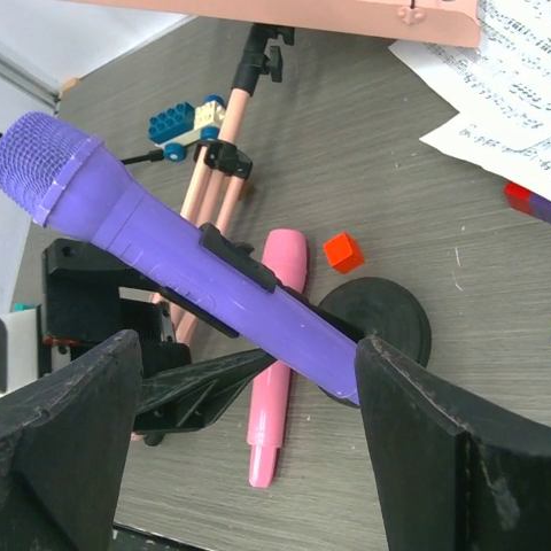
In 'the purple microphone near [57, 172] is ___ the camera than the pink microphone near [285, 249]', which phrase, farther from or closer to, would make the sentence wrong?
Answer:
Farther from
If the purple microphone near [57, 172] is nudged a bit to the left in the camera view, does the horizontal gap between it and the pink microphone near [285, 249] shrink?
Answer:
No
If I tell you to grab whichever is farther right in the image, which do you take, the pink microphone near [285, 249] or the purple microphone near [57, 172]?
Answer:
The pink microphone
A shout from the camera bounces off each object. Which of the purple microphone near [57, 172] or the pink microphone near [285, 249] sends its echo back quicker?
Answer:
The purple microphone
